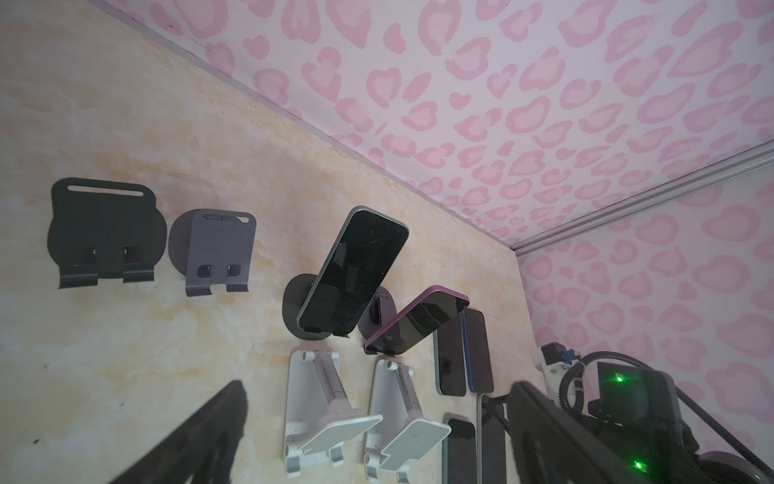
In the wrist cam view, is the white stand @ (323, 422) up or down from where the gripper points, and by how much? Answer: 15.8 centimeters down
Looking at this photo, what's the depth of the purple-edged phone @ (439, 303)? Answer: Around 32.7 centimeters
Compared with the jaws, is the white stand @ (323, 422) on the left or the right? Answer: Left
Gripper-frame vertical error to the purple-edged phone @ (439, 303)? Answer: 12.1 centimeters down
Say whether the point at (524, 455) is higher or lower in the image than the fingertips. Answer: Lower
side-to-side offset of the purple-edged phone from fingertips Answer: 7.9 centimeters right
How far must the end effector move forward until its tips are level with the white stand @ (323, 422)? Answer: Around 9.0 centimeters
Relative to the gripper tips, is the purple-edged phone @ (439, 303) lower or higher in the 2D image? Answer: Higher
